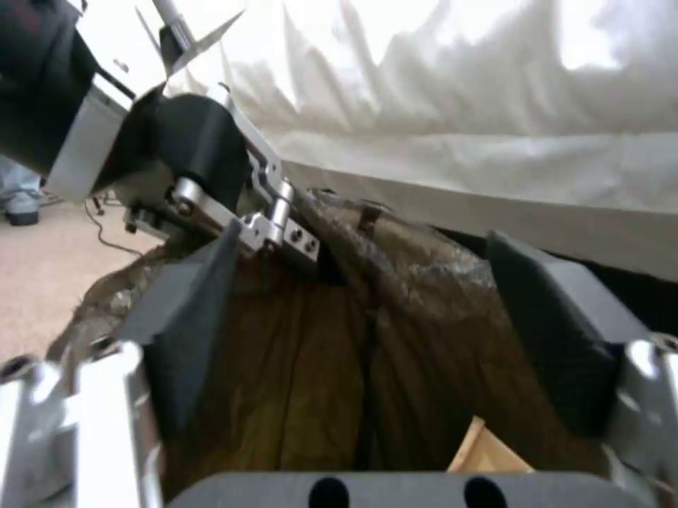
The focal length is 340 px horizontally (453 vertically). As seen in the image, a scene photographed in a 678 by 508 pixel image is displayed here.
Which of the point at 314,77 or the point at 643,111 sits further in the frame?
the point at 314,77

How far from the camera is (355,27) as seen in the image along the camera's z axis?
33.8 centimetres

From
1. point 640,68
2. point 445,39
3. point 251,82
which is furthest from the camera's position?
point 251,82

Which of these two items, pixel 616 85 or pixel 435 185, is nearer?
pixel 616 85

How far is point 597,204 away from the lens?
233 millimetres

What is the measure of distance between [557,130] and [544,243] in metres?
0.067

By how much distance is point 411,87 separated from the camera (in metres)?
0.305

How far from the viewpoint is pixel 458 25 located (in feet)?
0.906

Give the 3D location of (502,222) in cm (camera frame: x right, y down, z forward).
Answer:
(13.4, -2.0, 28.4)

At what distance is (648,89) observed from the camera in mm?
203

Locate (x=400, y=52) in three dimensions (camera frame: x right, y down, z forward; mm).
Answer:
(54, -136, 308)

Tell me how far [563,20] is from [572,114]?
0.049 m

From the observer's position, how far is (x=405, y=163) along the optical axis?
1.064 feet

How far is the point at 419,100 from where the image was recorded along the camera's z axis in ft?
0.992

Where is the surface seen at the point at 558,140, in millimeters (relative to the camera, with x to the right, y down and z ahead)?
(154, -60, 241)

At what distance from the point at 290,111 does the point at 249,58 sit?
85 millimetres

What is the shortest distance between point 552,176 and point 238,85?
366mm

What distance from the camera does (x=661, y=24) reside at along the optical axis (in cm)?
19.8

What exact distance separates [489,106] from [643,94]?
9.2 cm

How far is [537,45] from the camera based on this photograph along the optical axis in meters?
0.241

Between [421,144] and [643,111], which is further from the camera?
[421,144]

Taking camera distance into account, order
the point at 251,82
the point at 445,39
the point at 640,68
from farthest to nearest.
the point at 251,82, the point at 445,39, the point at 640,68
